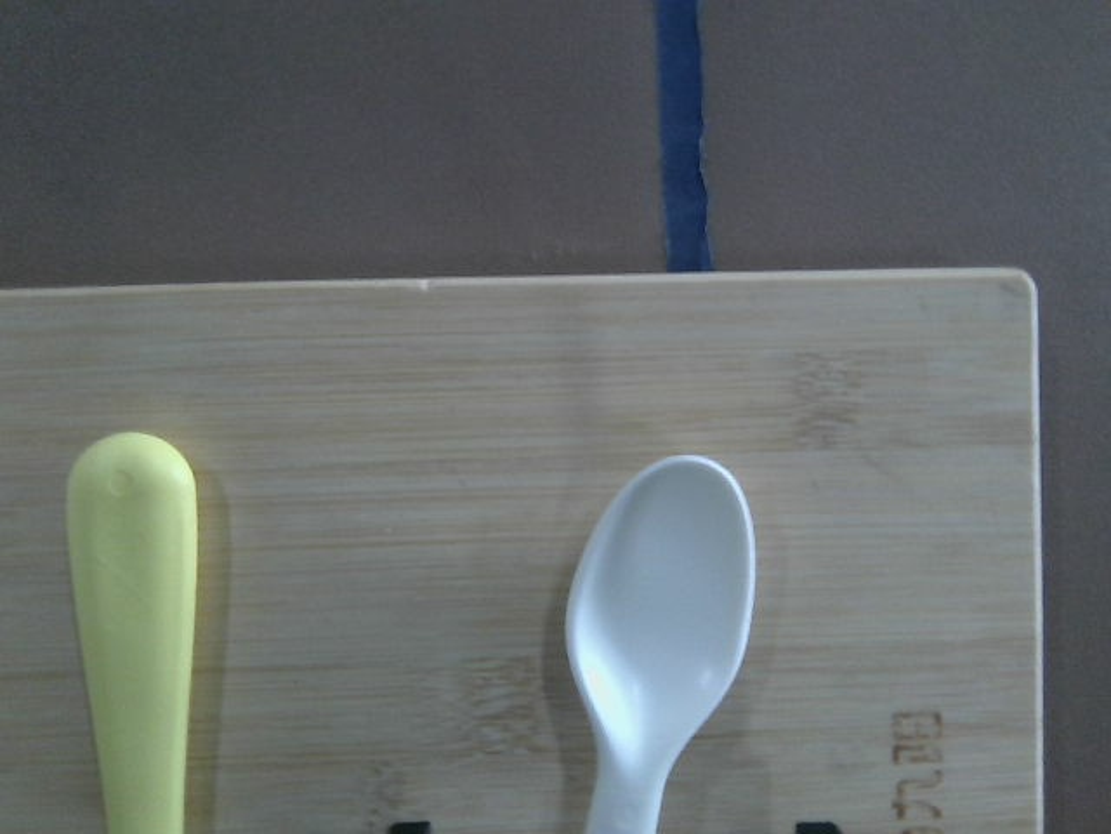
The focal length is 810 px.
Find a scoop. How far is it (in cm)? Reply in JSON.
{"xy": [665, 577], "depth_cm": 15.2}
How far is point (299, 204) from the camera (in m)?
0.168
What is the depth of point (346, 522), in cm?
15.4
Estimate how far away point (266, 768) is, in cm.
15.3
